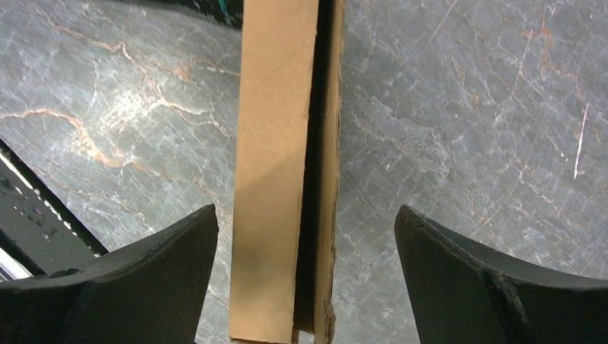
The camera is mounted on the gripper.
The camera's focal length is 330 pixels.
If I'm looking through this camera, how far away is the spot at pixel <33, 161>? About 0.247 meters from the camera.
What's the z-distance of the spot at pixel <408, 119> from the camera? Its depth is about 0.277 meters.
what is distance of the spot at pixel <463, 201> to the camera 0.294 meters, roughly.
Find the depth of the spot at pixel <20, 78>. 0.238 meters from the camera.
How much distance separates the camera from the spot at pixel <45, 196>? The depth is 0.252 meters.
